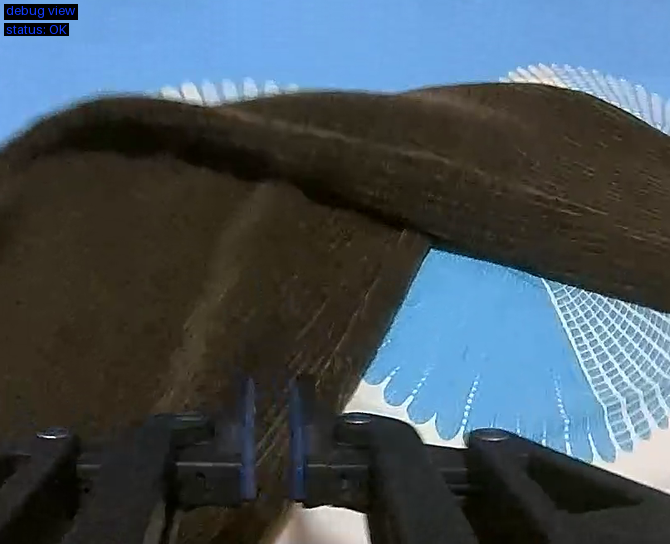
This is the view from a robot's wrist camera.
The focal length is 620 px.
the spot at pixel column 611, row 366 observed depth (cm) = 30.0
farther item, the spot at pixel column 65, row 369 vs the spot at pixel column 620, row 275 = spot at pixel column 620, row 275
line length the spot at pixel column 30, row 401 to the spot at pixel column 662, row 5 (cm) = 79.3
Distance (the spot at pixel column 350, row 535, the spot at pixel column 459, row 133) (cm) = 24.9
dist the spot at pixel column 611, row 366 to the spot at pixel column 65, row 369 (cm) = 26.6
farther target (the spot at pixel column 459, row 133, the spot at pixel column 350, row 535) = spot at pixel column 459, row 133
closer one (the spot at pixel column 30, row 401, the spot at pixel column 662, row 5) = spot at pixel column 30, row 401
